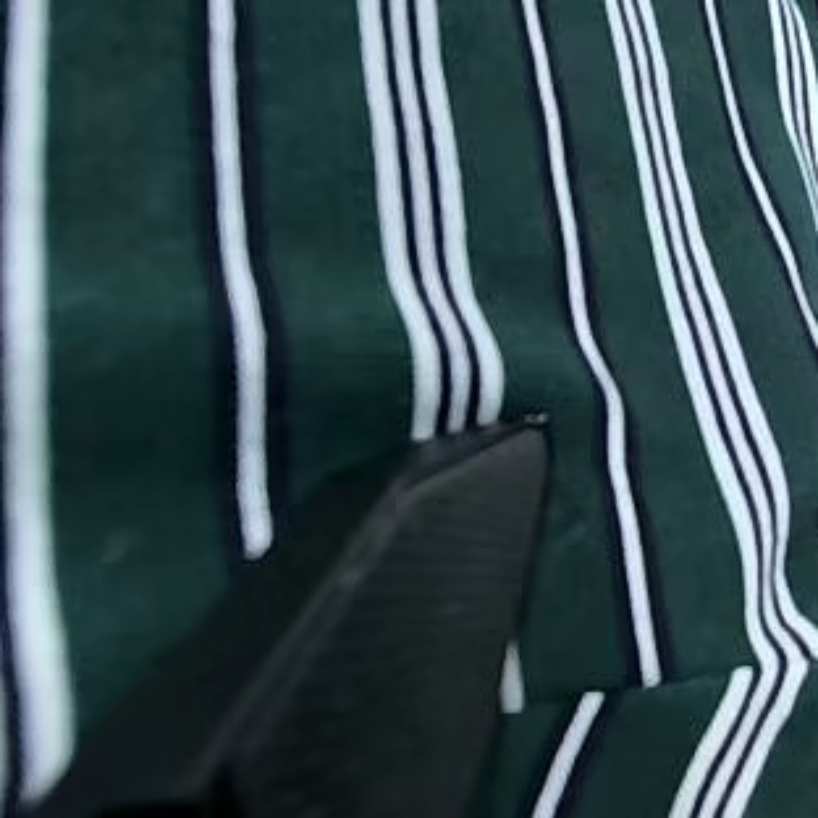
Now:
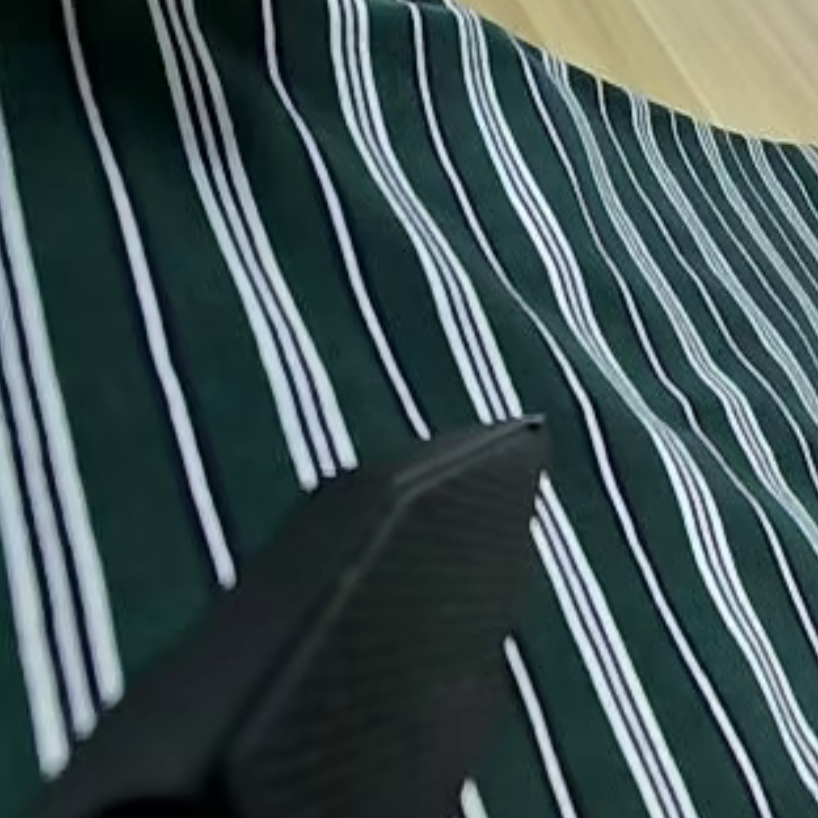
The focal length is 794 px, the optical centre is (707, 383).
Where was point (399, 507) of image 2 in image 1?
on the gripper
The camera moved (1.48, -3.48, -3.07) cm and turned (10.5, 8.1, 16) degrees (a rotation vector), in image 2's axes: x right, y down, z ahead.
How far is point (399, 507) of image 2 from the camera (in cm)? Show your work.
Same point in image 1: it moves with the camera, so can't triangulate
Depth: about 6.7 cm
